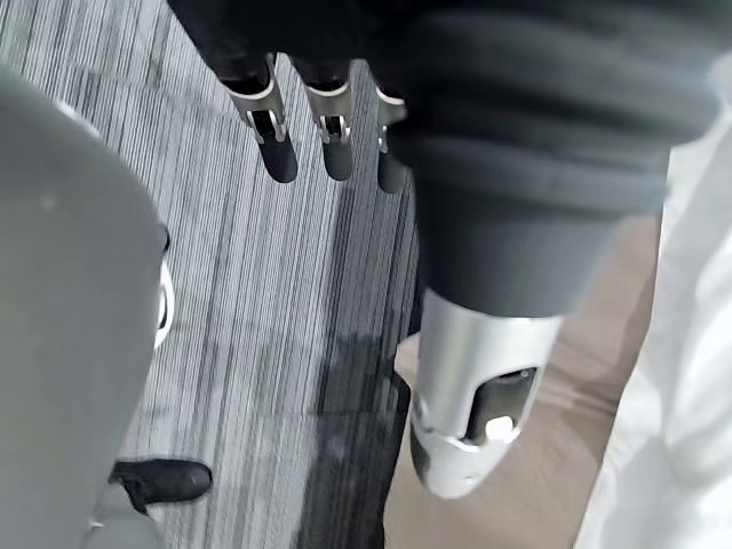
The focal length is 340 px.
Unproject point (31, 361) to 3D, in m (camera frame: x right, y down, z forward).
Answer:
(-0.139, 0.031, 0.139)

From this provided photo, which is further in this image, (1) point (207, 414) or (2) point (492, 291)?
(1) point (207, 414)

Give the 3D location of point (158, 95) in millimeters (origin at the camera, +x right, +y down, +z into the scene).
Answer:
(-338, -295, 539)

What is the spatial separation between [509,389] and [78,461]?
20.4 centimetres

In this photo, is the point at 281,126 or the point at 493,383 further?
the point at 281,126

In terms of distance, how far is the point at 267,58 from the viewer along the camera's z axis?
0.367 feet

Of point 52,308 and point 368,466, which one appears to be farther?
point 368,466

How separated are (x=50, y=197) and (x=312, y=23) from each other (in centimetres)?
15.8

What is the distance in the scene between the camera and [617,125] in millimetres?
46

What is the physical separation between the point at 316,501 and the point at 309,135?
2.385ft

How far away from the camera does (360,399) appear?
2.363ft

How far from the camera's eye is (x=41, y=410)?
144mm

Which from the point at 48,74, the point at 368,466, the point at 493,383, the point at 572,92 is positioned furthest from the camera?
the point at 368,466

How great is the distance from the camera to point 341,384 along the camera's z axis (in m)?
0.700

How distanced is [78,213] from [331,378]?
1.883ft

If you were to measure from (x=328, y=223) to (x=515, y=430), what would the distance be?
605 millimetres

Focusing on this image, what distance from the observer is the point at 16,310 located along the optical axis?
0.439ft

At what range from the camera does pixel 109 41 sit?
0.513m

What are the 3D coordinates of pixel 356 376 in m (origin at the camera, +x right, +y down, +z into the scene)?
(-0.040, 0.188, 0.709)

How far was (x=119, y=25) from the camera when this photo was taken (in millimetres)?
513

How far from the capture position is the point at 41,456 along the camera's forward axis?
144 mm

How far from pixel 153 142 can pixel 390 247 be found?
1.424ft

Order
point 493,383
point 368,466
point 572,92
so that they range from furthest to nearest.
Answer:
point 368,466
point 493,383
point 572,92
